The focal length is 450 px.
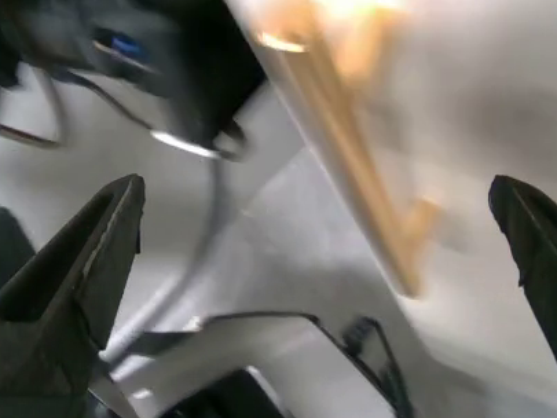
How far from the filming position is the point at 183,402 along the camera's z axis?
0.801 metres

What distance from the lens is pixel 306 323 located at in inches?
31.88

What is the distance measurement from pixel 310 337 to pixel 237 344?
0.490ft

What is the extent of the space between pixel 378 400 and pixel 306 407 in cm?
12.7

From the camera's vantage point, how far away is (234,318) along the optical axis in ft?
2.872

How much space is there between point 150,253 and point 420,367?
0.535 metres

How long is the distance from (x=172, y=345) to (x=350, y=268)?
1.210 ft

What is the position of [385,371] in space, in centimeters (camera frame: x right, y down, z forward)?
(17.2, 26.2, 72.1)

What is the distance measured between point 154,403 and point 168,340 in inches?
4.84

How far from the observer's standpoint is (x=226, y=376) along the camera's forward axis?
83.9cm

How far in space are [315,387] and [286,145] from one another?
0.441 m

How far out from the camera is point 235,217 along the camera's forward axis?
932 millimetres

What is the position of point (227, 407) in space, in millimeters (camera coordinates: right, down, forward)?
(-90, 354, 807)

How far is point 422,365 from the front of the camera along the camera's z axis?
0.697m

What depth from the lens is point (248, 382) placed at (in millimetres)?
819

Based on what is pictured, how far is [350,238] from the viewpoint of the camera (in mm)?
847

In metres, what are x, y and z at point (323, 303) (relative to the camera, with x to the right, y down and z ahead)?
(0.082, 0.170, 0.814)

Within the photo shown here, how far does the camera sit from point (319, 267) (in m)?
0.846
